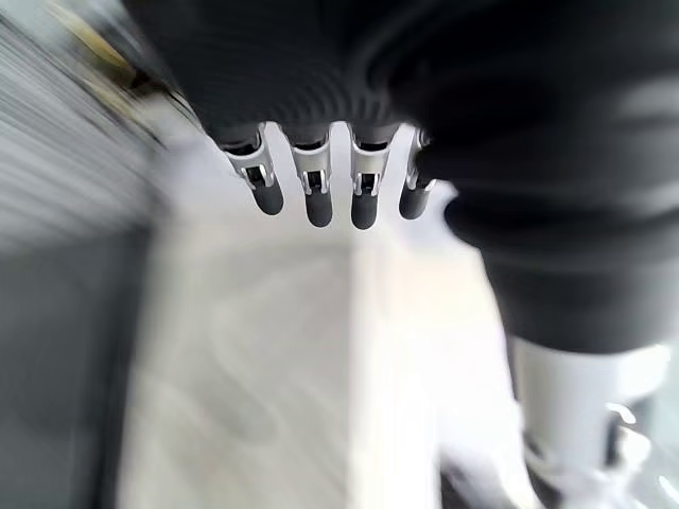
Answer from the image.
distance from the point at (642, 409) to the point at (577, 264) (centimeters): 6.1
the point at (577, 264) camera distance (centimeters): 6.2
the point at (559, 224) observed depth (centimeters): 5.9
distance camera to the point at (541, 77) (centimeters): 4.4
